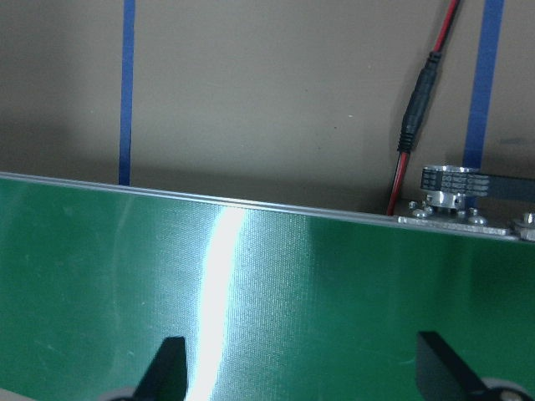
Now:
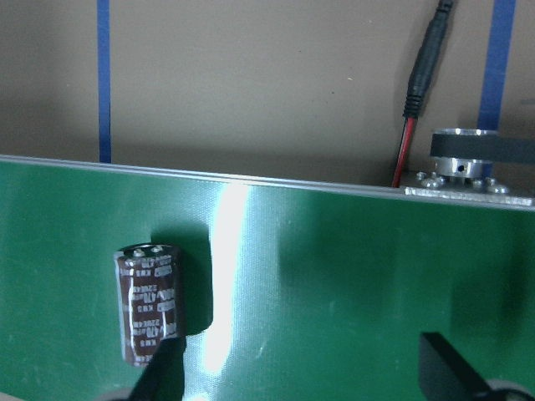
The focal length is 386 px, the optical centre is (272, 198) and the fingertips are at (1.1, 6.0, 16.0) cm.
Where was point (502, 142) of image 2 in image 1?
[484, 179]
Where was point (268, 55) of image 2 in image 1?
[277, 92]
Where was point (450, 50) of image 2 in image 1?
[439, 94]
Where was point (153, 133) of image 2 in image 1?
[169, 158]
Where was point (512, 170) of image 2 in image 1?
[493, 201]
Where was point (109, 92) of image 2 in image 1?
[131, 119]
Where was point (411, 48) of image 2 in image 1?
[405, 91]
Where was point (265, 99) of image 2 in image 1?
[273, 131]
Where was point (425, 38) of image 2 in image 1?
[417, 84]
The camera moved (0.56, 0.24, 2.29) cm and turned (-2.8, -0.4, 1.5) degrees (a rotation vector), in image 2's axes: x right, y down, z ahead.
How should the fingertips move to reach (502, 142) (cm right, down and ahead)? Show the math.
Same point in image 1: (484, 179)
Lens distortion: small, but the parallax is too slight for a reliable depth
Estimated depth: about 15.6 cm
Right of the camera = (x - centre x) * depth / focal length = (502 - 272) * 15.6 / 386 = 9.3 cm
Down from the camera = (y - centre y) * depth / focal length = (142 - 198) * 15.6 / 386 = -2.3 cm
Offset = (right, down, depth) - fingertips = (9.3, -2.3, 15.6) - (1.1, 6.0, 16.0) = (8.2, -8.3, -0.4) cm
Would the fingertips close on that exact spot? no
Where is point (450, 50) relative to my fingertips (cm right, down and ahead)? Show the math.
Same point in image 1: (439, 94)
Lens distortion: small
With the camera's turn undone = (439, 94) rotated by (2.8, 0.4, -1.5) degrees = (442, 69)
Shift in y = 69 - 50 = 19 px
Pixels from centre = 69 - 198 = -129 px
Depth = (focal length * move down - pixels from centre * move ahead) / shift = (386 * 0.24 - (-129) * 2.29) / 19 = (92.64 - (-295.41)) / 19 = 388.05 / 19 = 20.4 cm
Right of the camera = (x - centre x) * depth / focal length = (450 - 272) * 20.4 / 386 = 9.4 cm
Down from the camera = (y - centre y) * depth / focal length = (50 - 198) * 20.4 / 386 = -7.8 cm
Offset = (right, down, depth) - fingertips = (9.4, -7.8, 20.4) - (1.1, 6.0, 16.0) = (8.3, -13.8, 4.4) cm
Would the fingertips close on that exact spot? no
